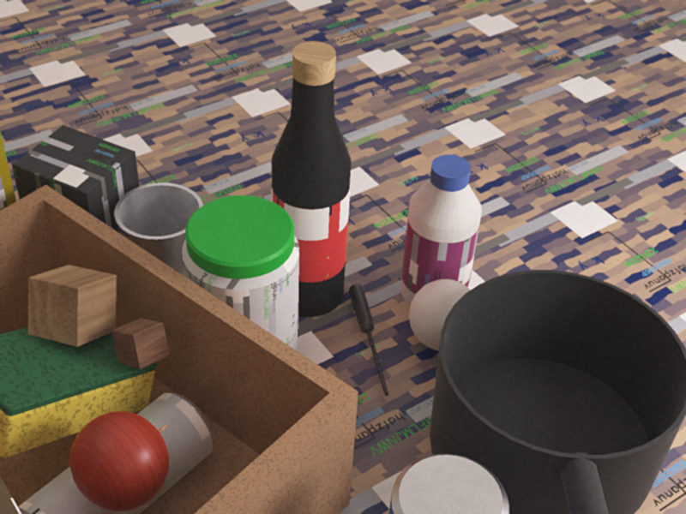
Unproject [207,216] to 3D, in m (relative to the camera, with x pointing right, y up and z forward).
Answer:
(-0.094, 0.028, 0.708)

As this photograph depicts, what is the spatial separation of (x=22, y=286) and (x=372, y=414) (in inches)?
11.09

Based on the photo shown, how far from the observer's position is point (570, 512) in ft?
1.97

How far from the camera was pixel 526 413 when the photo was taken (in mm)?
767

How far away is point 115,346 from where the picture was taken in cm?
68.2

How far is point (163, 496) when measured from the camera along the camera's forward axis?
70.1cm

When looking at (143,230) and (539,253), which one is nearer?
(143,230)

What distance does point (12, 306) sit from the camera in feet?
2.54

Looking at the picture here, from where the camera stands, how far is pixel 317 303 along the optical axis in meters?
0.83

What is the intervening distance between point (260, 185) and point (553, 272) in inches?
12.81

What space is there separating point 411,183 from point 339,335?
0.694ft

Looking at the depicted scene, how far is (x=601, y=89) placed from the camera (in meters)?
1.11

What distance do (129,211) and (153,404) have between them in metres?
0.17

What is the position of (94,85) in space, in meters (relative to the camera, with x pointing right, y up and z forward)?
(-0.262, 0.181, 1.076)

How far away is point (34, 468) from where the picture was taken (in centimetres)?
71.4

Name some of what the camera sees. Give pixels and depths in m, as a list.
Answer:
- block (71, 305): 0.666 m
- pot (559, 391): 0.785 m

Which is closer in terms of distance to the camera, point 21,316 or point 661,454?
point 661,454

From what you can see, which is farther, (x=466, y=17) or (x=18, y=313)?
(x=466, y=17)
